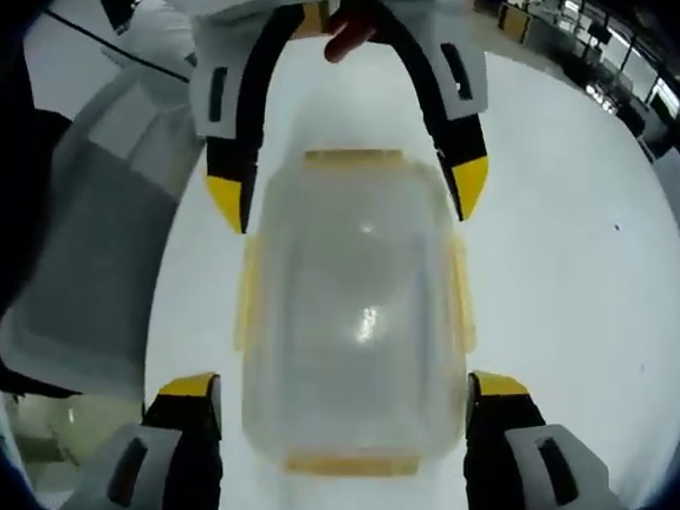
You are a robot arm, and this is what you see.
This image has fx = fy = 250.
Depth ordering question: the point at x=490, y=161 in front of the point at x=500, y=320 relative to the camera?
no
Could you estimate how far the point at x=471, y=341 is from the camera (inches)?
6.7
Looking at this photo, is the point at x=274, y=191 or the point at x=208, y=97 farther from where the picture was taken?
point at x=274, y=191
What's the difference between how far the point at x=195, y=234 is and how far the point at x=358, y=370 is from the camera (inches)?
2.2
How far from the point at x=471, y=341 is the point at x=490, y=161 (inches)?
7.8
